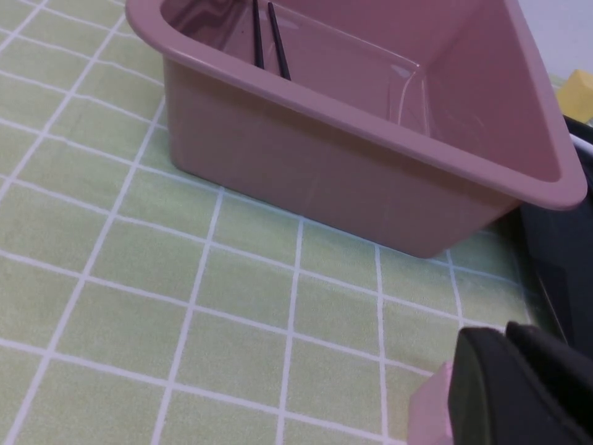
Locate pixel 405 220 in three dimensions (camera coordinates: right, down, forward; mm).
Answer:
(58, -1, 298)

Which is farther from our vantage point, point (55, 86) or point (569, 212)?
point (569, 212)

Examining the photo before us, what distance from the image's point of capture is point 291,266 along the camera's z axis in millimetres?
287

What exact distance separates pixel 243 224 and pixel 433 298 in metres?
0.113

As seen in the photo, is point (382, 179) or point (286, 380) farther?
point (382, 179)

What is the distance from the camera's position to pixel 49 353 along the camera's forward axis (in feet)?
0.691

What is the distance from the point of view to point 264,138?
0.263 meters

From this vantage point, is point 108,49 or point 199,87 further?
point 108,49

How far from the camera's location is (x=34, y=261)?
0.771ft

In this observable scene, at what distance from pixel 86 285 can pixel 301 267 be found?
0.106 m

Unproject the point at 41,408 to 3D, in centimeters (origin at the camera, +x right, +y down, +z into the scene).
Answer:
(-9.0, 6.6, 19.6)

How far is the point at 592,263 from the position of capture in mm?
381

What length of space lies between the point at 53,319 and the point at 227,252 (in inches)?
3.45

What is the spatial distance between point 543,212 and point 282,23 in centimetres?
25.2

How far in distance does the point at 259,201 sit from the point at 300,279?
54mm

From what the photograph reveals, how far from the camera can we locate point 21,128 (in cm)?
28.3

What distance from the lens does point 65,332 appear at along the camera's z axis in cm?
21.9

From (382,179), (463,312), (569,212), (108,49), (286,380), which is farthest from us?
(569,212)

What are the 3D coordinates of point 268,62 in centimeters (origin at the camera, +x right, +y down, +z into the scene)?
(-2.1, -11.9, 41.6)

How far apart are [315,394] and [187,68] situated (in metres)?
0.150

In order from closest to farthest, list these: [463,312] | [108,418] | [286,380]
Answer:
[108,418], [286,380], [463,312]

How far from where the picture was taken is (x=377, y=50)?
1.611 ft

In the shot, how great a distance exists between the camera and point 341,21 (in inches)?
18.86
